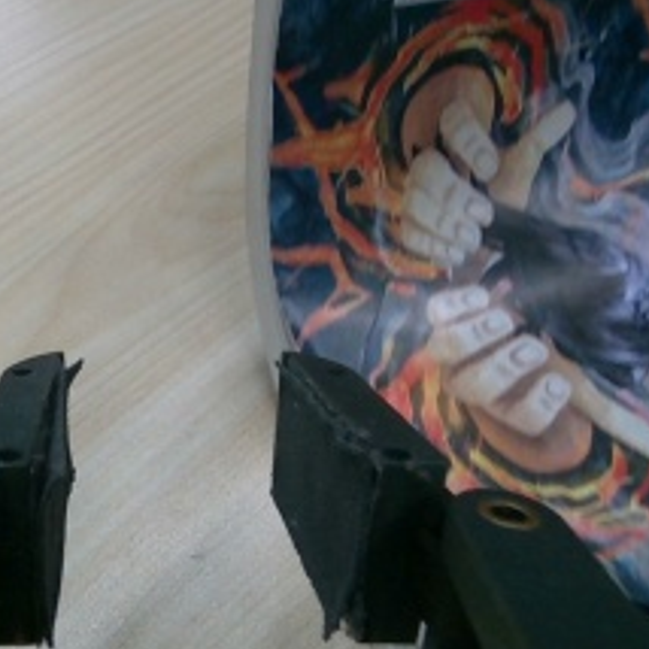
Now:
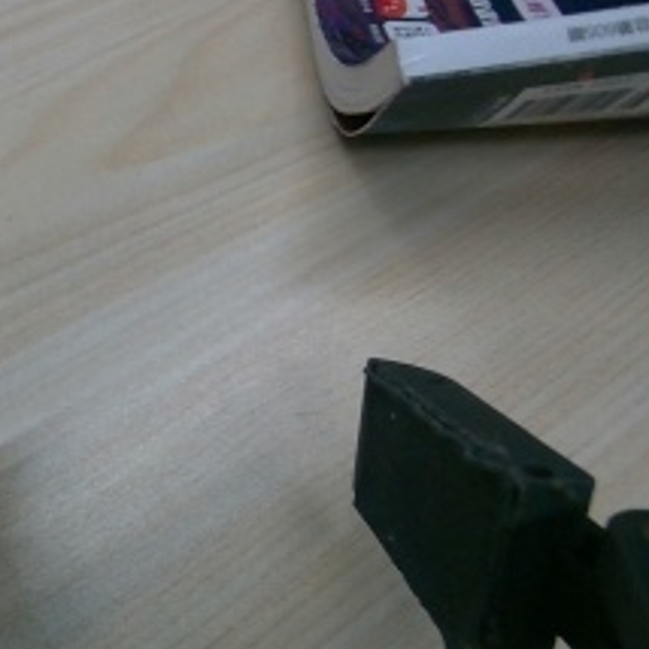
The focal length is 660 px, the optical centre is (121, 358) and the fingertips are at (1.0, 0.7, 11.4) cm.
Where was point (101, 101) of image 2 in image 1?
[5, 320]
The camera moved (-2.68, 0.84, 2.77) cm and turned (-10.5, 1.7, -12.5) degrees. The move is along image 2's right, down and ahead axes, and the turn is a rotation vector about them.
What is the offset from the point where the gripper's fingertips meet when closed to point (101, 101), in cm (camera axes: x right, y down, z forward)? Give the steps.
Same point in image 1: (5, 320)
Lens distortion: small
Corrected for the turn = (5, 320) rotated by (10.5, -1.7, 12.5) degrees = (6, 169)
Disparity in x = 6 - 101 = -95 px
Pixels from centre = 6 - 121 = -115 px
Depth = (focal length × move right - pixels from centre × move ahead) / disparity = (660 × (-2.68) - (-115) × 2.77) / (-95) = (-1768.8 - (-318.55)) / (-95) = -1450.25 / (-95) = 15.3 cm
Right of the camera = (x - centre x) × depth / focal length = (101 - 121) × 15.3 / 660 = -0.5 cm
Down from the camera = (y - centre y) × depth / focal length = (101 - 358) × 15.3 / 660 = -6.0 cm
From the fingertips = (right, down, depth) - fingertips = (-0.5, -6.0, 15.3) - (1.0, 0.7, 11.4) = (-1.5, -6.7, 3.9) cm
Between the fingers? no
